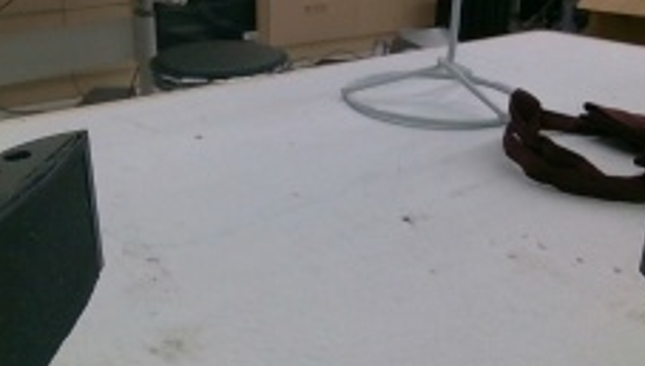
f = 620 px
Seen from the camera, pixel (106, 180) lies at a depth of 32.5 centimeters.
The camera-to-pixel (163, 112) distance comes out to 42.5 centimeters.
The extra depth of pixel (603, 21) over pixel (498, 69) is 154.8 centimeters.
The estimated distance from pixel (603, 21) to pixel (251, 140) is 207.3 centimeters.
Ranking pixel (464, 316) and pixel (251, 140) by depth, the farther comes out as pixel (251, 140).
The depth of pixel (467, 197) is 31.6 centimeters.
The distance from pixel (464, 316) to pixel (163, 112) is 27.4 centimeters.
